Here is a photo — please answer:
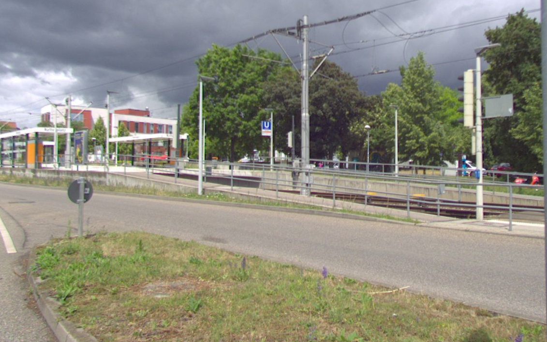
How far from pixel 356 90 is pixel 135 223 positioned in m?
31.1

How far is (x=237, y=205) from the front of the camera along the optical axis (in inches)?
576

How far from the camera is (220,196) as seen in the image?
1653 cm

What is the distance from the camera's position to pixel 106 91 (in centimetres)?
2513

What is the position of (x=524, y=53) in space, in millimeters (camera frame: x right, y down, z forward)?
(16959, -7717, 30976)

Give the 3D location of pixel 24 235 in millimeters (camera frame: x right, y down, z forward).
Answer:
(-4663, 1166, 9642)

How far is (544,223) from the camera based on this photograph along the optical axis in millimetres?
10316

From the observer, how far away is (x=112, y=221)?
11492mm

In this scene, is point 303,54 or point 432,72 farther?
point 432,72

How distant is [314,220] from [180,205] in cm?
570

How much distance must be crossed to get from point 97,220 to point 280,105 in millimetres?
27257

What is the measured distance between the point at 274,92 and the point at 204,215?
26.0m

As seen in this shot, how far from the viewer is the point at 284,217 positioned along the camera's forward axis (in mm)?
11905

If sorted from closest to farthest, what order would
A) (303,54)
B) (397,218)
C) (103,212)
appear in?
(397,218)
(103,212)
(303,54)

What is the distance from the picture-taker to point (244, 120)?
149 ft

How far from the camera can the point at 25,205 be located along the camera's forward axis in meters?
16.1

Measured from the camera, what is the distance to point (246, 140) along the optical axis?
5341 centimetres

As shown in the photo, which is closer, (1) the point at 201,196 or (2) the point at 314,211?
(2) the point at 314,211

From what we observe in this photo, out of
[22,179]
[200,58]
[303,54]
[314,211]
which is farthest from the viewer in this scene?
[200,58]

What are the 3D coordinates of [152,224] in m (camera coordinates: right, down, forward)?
(-2.62, 1.13, 10.97)

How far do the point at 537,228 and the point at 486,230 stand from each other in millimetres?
1292

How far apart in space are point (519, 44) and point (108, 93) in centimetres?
2509

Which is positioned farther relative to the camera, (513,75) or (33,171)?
(33,171)
